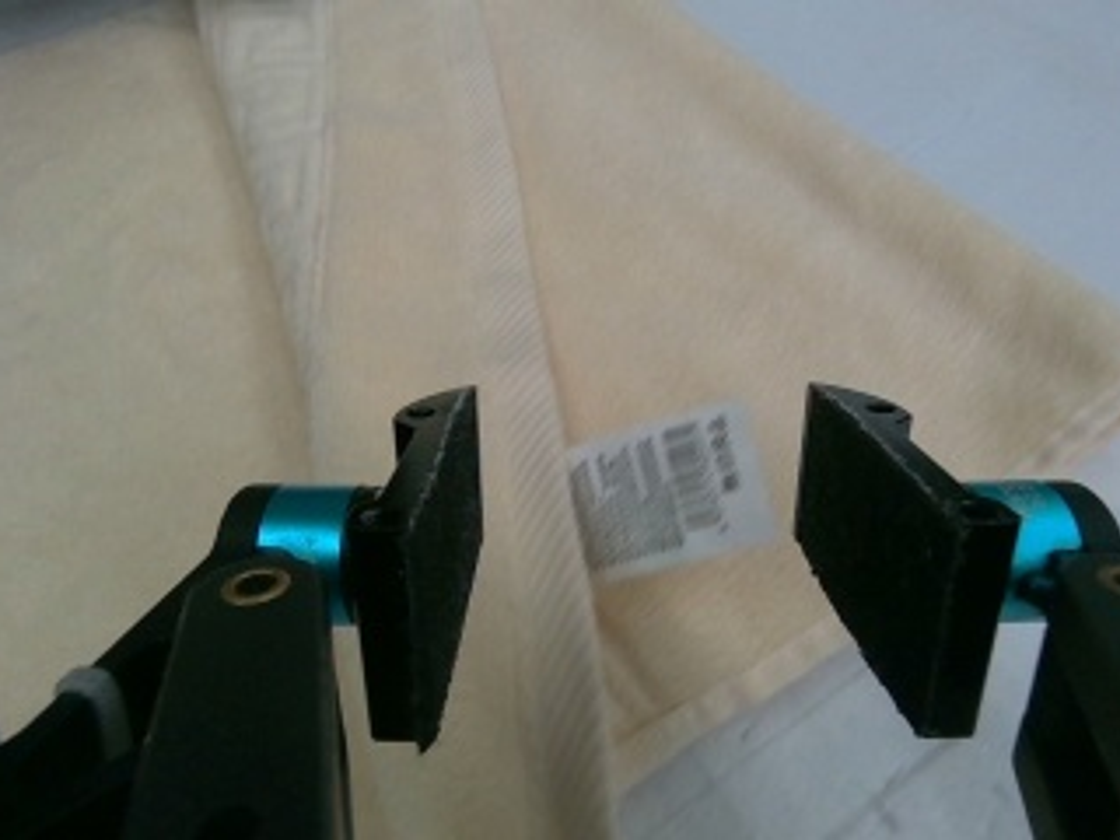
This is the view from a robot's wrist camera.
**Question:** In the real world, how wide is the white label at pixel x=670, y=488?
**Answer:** 0.044 meters.

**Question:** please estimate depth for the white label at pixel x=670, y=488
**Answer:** 0.176 meters.

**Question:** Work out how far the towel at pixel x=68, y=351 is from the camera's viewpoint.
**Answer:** 0.220 meters.

